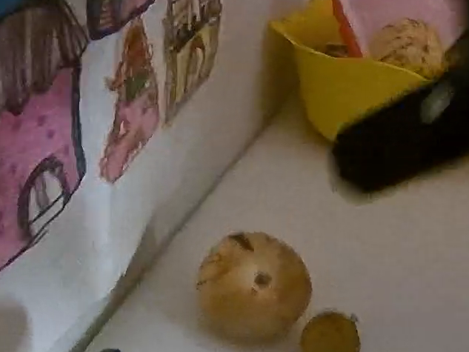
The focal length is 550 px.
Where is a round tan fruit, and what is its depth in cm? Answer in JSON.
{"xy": [254, 287], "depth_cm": 23.4}
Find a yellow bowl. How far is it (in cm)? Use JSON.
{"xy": [340, 90], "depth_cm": 38.4}
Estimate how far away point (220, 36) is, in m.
0.295
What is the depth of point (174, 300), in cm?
26.5
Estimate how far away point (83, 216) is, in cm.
18.1
